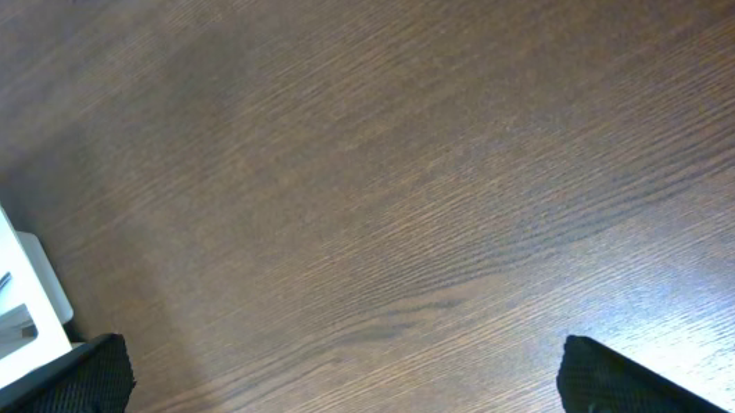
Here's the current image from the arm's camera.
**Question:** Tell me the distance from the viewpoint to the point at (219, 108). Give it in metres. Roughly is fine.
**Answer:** Looks like 0.34 metres.

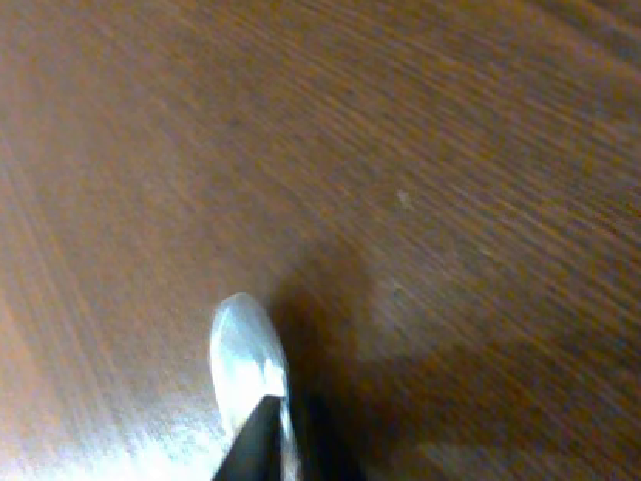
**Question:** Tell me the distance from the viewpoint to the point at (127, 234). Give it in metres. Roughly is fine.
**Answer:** Looks like 0.14 metres.

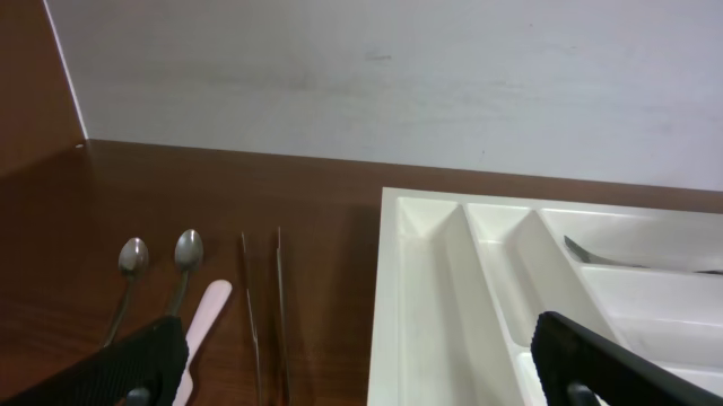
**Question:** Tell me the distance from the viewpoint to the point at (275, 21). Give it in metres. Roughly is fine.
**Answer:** Looks like 0.53 metres.

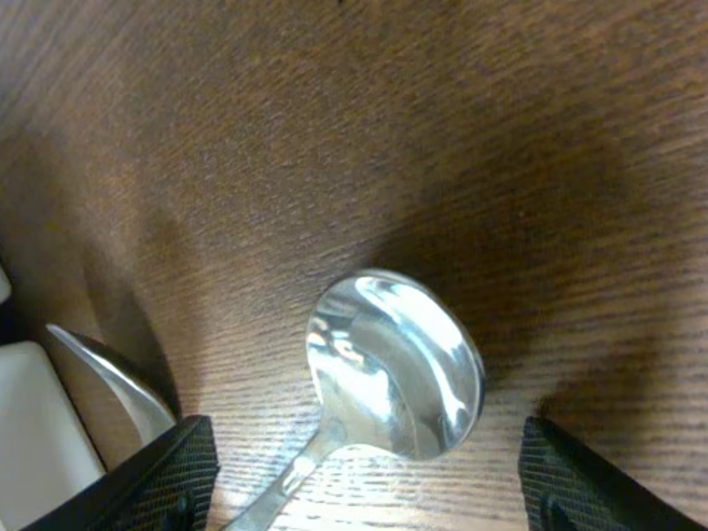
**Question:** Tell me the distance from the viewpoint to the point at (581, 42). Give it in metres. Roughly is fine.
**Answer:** Looks like 0.07 metres.

